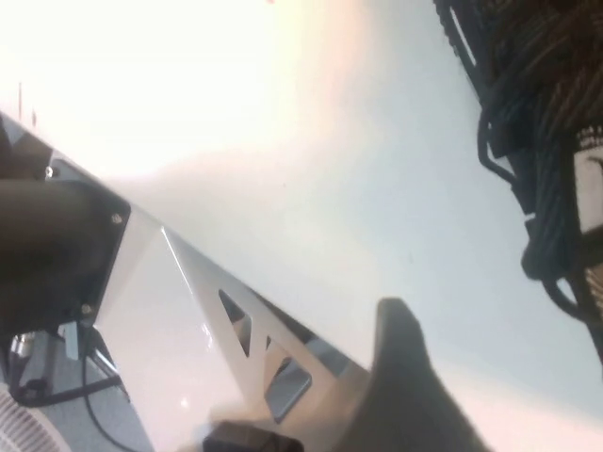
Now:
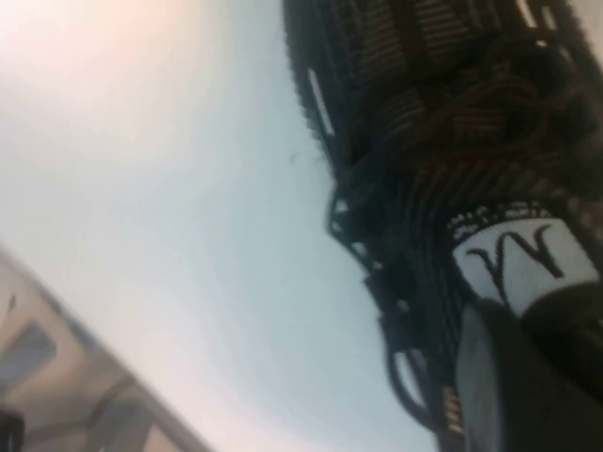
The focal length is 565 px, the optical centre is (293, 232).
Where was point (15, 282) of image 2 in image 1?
[268, 320]
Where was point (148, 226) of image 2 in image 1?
[363, 249]
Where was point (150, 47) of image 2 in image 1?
[329, 96]
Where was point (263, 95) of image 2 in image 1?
[438, 105]
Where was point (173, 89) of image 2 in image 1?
[357, 126]
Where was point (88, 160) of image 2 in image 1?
[301, 206]
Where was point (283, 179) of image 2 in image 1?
[476, 176]
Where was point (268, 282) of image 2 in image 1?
[487, 275]
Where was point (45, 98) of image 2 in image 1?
[257, 165]
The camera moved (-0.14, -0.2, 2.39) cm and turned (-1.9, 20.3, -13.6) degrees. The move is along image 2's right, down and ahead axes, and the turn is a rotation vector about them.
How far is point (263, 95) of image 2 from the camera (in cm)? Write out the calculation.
Match in image 1: (438, 105)
Lens distortion: small
With the camera's turn undone = (438, 105) rotated by (1.9, -20.3, 13.6) degrees = (264, 103)
Shift in y = 103 - 95 = 8 px, too small to triangulate
Depth ≈ 24.2 cm
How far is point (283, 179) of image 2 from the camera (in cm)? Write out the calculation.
Match in image 1: (476, 176)
Lens distortion: small
With the camera's turn undone = (476, 176) rotated by (1.9, -20.3, 13.6) degrees = (281, 180)
Shift in x = 281 - 283 = -2 px, too small to triangulate
Depth ≈ 24.2 cm
